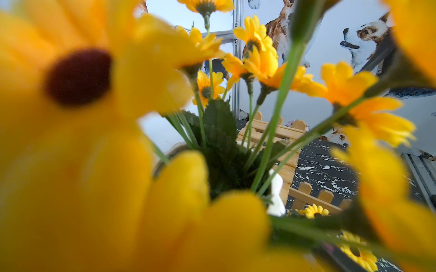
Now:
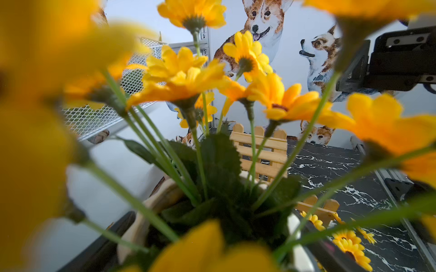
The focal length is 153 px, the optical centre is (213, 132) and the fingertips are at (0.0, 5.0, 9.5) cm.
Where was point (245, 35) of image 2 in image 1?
[253, 19]
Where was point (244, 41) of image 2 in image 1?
[252, 24]
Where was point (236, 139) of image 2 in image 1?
[253, 125]
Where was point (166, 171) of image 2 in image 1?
[177, 129]
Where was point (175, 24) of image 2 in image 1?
[190, 9]
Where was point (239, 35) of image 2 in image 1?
[247, 19]
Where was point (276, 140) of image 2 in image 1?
[293, 130]
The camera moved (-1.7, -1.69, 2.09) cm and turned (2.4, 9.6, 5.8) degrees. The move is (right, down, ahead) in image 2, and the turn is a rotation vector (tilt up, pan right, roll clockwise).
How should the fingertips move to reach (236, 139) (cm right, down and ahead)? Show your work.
In image 1: (253, 125)
Lens distortion: small
Corrected for the turn = (253, 125) rotated by (-2.4, -9.6, -5.8) degrees = (226, 129)
Parallax in x = 226 − 236 = -10 px
Pixels from centre = 226 − 213 = 13 px
Depth = (focal length × move right − pixels from centre × move ahead) ÷ parallax = (153 × (-1.7) − 13 × 2.09) ÷ (-10) = (-260.1 − 27.17) ÷ (-10) = -287.27 ÷ (-10) = 28.7 cm
Right of the camera = (x − centre x) × depth ÷ focal length = (236 − 213) × 28.7 ÷ 153 = 4.3 cm
Down from the camera = (y − centre y) × depth ÷ focal length = (139 − 132) × 28.7 ÷ 153 = 1.3 cm
Offset = (right, down, depth) − fingertips = (4.3, 1.3, 28.7) − (0.0, 5.0, 9.5) = (4.3, -3.7, 19.2) cm
Between the fingers? no
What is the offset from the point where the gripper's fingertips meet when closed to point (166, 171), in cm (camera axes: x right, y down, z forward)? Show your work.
In image 1: (177, 129)
Lens distortion: small, but non-square pixels can throw off triangulation
Estimated depth ≈ 8.2 cm
Right of the camera ≈ -2.5 cm
Down from the camera ≈ 1.9 cm
Offset = (right, down, depth) − fingertips = (-2.5, 1.9, 8.2) − (0.0, 5.0, 9.5) = (-2.5, -3.1, -1.3) cm
Between the fingers? no
